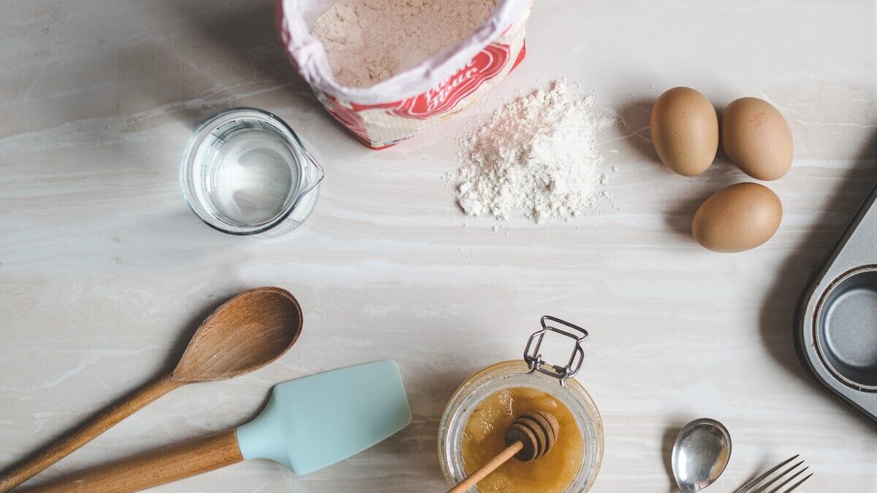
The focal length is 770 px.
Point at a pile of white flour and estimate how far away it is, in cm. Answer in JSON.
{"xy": [534, 158], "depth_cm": 44.8}
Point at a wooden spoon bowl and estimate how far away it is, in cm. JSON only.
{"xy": [240, 337], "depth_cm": 47.0}
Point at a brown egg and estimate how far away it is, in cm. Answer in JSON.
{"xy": [737, 218], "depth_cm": 43.6}
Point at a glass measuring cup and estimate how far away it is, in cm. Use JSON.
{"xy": [248, 174], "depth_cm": 46.9}
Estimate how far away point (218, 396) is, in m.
0.48
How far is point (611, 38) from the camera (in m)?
0.47
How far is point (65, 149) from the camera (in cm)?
48.0
